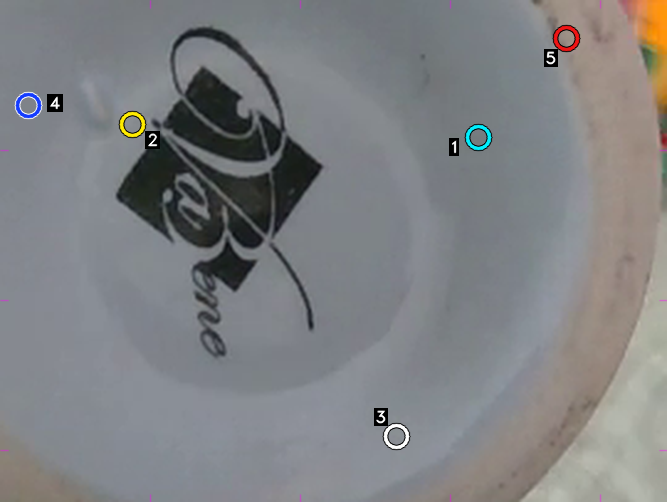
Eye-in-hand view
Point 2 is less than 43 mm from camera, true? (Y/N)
N.
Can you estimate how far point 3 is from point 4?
45 mm.
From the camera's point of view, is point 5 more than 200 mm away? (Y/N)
N.
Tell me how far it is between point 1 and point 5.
12 mm.
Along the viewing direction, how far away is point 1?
95 mm.
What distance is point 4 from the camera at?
88 mm.
